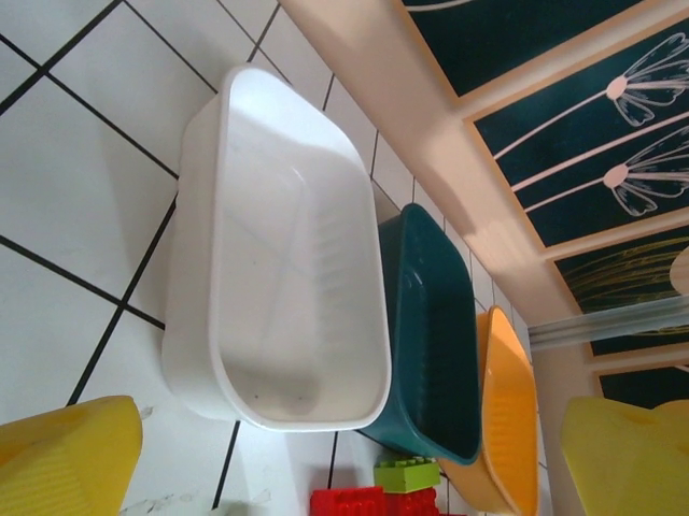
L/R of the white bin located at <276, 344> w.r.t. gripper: left
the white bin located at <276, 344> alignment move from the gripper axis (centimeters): left: 5.2; down: 12.5
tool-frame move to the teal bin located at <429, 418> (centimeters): right: 8.8; down: 27.5; forward: 25.7
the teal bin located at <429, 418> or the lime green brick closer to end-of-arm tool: lime green brick
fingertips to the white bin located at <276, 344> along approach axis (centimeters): 18.8
